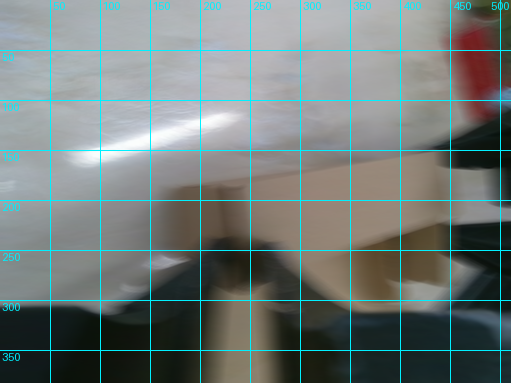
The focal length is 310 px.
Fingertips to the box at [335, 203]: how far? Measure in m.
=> 0.057
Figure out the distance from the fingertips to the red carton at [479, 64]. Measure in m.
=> 0.416
